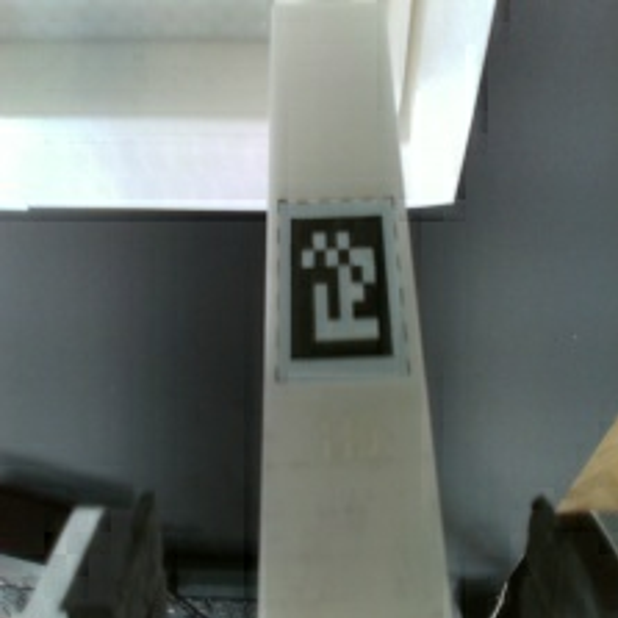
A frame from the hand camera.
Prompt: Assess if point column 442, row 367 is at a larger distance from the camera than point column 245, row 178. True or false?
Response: true

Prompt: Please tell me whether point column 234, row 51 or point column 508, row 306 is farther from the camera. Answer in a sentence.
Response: Point column 508, row 306 is deeper.

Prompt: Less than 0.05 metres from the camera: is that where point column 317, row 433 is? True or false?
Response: false

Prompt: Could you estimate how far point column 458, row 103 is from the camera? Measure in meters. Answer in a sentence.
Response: I'd say 0.146 metres.

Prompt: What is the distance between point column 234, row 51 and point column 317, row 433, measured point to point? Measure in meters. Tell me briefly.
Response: approx 0.114 metres

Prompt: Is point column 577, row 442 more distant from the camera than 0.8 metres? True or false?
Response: false

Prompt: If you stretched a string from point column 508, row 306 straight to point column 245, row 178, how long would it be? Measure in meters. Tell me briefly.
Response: Roughly 0.163 metres.

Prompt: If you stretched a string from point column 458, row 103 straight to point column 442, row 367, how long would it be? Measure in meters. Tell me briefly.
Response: About 0.152 metres, straight-line.

